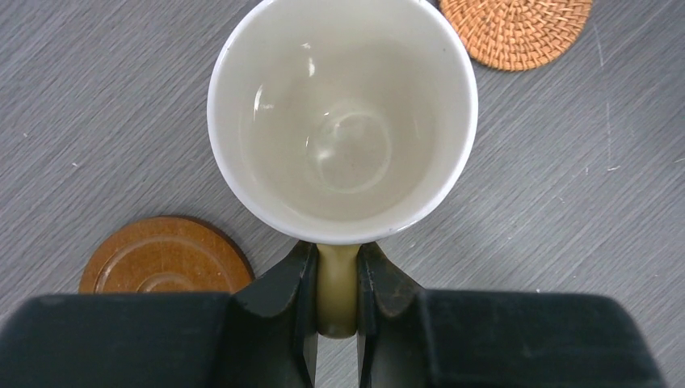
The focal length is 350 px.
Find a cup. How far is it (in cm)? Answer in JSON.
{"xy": [343, 99], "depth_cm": 13.9}
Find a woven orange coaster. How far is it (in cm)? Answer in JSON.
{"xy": [517, 32], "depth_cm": 21.9}
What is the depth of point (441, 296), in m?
0.03
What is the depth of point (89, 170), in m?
0.22
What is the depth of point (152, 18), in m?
0.22
